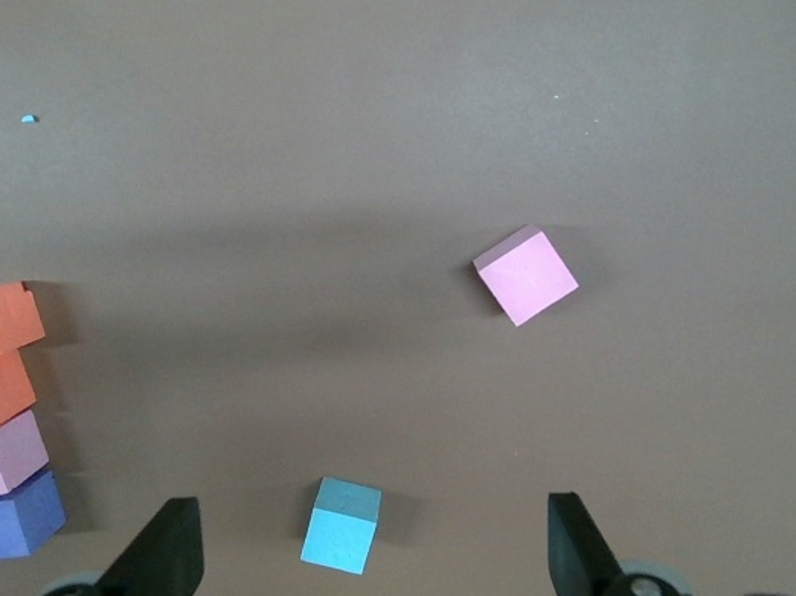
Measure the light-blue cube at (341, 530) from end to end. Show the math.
True size: about 7.9 cm
Opposite edges: (332, 567), (353, 483)
Apparent size = sqrt((353 - 332)^2 + (567 - 483)^2) = 87 px
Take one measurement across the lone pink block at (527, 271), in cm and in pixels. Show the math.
True size: about 6.3 cm
Opposite edges: (493, 295), (556, 253)
Apparent size = sqrt((556 - 493)^2 + (295 - 253)^2) = 76 px
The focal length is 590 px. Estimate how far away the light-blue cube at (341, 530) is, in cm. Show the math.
Distance = focal length * true size / apparent size = 590 * 7.9 / 87 = 53.6 cm
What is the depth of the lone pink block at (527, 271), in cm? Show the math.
Distance = focal length * true size / apparent size = 590 * 6.3 / 76 = 48.9 cm
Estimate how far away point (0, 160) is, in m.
0.546
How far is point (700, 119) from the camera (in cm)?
52.2
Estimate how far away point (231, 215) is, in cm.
55.2
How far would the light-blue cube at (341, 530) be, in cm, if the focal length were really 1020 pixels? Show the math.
Distance = focal length * true size / apparent size = 1020 * 7.9 / 87 = 92.6 cm
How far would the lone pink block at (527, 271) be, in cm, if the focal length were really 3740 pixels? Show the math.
Distance = focal length * true size / apparent size = 3740 * 6.3 / 76 = 310.0 cm
